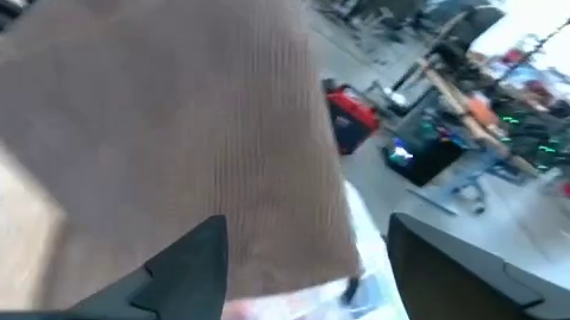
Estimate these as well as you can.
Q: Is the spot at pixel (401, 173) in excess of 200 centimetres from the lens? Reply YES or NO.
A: YES.
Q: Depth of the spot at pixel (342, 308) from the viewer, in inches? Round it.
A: 14 inches.
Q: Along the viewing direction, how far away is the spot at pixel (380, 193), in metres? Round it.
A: 2.87 metres from the camera.
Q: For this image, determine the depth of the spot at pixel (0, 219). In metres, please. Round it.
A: Its depth is about 0.36 metres.
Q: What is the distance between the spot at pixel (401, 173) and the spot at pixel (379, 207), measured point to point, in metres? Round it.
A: About 0.85 metres, straight-line.
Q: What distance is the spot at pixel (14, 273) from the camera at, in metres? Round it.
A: I'd say 0.33 metres.
